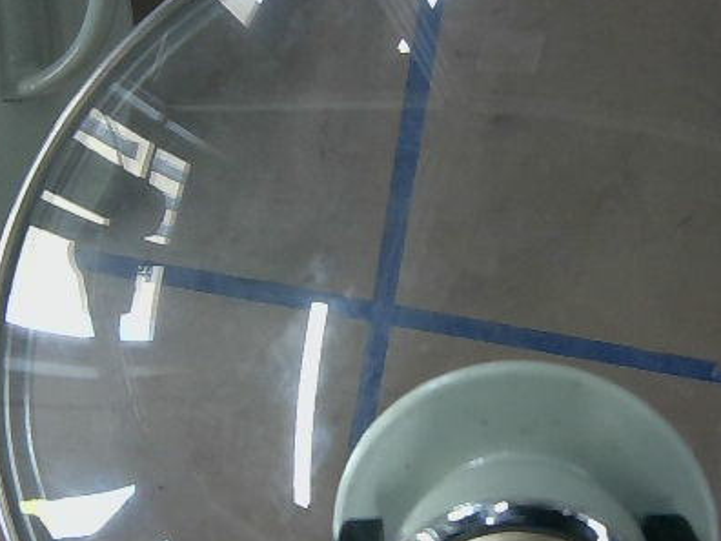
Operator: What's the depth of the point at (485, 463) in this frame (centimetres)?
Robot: About 14.9 cm.
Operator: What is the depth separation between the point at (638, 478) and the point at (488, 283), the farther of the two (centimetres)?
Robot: Around 21.2 cm, I think.
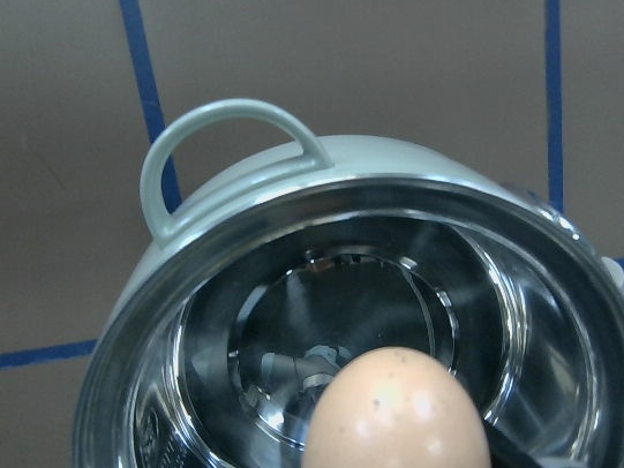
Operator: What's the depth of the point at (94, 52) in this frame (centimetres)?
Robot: About 29.9 cm.
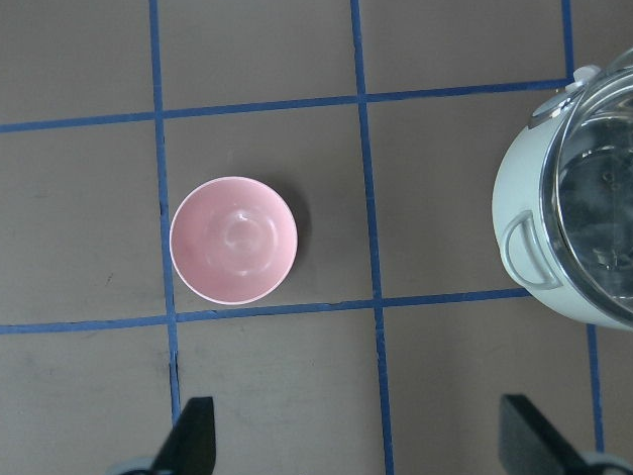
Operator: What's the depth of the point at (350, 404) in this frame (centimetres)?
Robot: About 53.6 cm.
